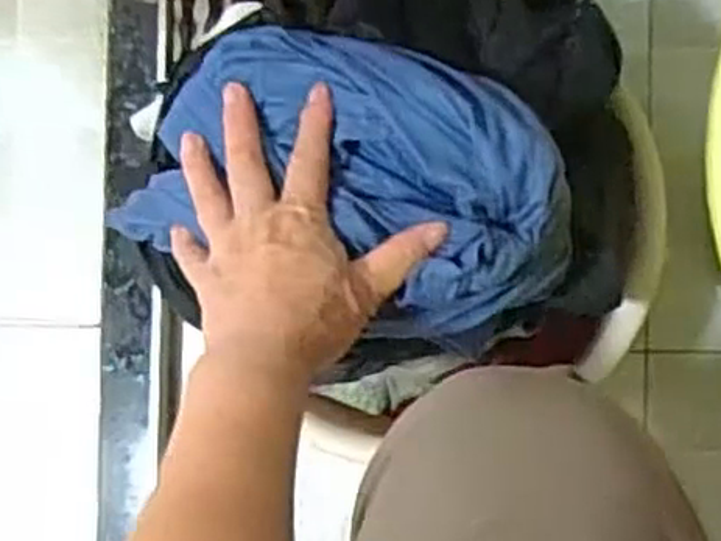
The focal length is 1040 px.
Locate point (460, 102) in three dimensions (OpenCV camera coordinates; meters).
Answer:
(0.051, -0.085, 0.531)

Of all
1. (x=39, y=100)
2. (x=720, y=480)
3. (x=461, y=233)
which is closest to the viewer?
(x=461, y=233)

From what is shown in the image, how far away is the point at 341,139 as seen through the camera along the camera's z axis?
0.540 m

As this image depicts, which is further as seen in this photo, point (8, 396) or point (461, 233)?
point (8, 396)

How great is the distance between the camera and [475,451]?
31.7cm

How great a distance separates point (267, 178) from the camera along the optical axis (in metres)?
0.543

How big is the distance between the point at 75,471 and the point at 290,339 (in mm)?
545

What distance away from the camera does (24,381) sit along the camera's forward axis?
3.015 ft

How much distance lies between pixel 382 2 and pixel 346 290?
0.616 ft

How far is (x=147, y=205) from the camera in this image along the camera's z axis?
1.947 feet

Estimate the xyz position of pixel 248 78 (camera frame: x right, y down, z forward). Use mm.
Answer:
(-59, -101, 568)

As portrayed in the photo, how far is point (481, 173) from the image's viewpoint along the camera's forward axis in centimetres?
52.5

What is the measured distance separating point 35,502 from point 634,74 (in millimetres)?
612

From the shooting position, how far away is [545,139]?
53.1 cm

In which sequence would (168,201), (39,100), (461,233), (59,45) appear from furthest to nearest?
1. (39,100)
2. (59,45)
3. (168,201)
4. (461,233)

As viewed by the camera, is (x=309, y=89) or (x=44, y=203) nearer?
(x=309, y=89)

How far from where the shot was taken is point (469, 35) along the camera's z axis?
60.9 centimetres

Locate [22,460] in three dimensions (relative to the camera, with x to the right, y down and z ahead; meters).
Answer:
(-0.289, 0.164, 0.911)

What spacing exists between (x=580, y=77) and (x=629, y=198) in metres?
0.081

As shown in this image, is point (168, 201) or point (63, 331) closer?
point (168, 201)

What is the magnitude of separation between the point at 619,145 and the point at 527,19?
0.094m

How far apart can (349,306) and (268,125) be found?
11.6 centimetres

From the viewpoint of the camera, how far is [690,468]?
754 millimetres
